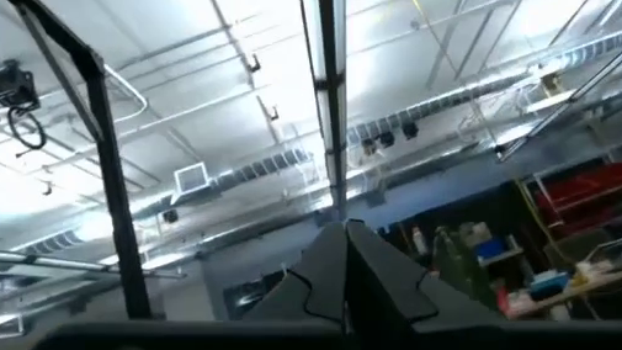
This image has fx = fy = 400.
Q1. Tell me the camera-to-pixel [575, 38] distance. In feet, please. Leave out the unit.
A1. 12.5

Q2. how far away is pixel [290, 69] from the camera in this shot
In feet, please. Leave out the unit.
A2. 9.9

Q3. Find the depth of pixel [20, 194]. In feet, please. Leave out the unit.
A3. 10.6

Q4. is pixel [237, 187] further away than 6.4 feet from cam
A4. Yes

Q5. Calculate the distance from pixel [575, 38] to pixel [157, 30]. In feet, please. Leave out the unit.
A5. 12.4

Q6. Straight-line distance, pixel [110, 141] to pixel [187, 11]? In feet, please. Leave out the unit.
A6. 5.6

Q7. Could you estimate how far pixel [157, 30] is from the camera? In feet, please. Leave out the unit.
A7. 7.5

